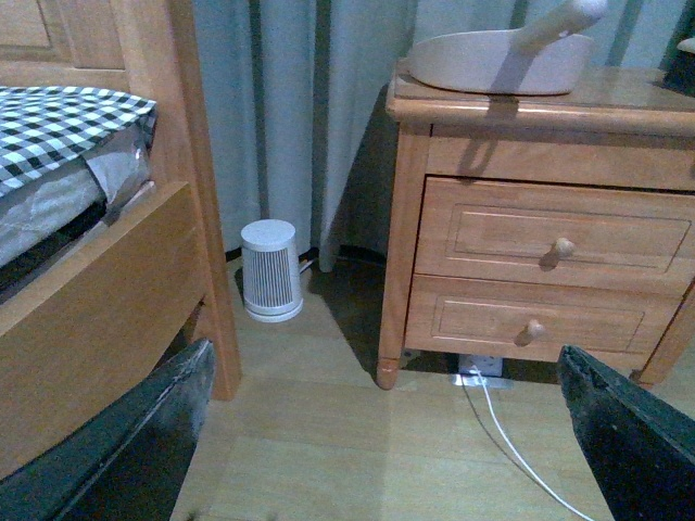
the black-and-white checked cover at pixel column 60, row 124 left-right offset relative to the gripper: Left: 25.5 centimeters.
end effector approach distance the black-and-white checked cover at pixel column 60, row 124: 30.4 centimeters.
